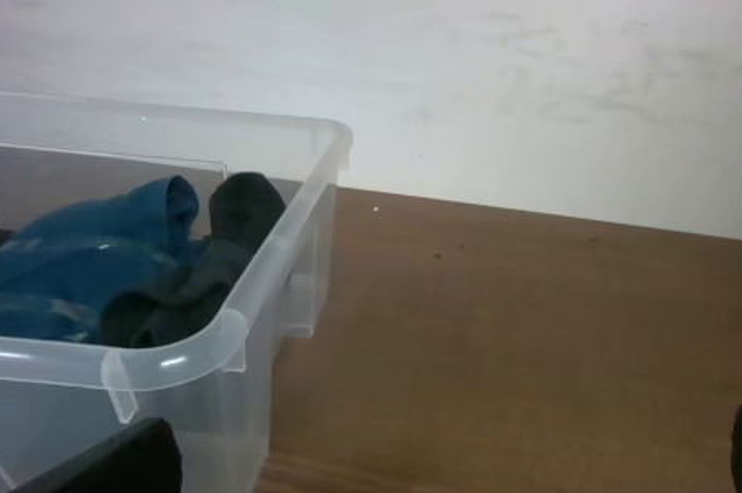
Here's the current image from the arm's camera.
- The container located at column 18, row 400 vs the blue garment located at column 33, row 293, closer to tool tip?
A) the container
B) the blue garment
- A
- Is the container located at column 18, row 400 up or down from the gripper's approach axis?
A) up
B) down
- B
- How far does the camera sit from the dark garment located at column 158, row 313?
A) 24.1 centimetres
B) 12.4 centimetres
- A
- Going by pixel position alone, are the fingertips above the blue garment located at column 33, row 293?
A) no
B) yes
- A
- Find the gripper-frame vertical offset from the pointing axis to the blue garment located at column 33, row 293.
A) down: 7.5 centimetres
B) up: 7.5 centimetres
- A
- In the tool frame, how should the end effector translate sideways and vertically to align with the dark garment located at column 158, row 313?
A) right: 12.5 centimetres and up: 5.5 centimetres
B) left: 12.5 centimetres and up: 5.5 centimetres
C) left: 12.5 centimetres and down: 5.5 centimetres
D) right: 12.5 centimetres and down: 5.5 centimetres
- C
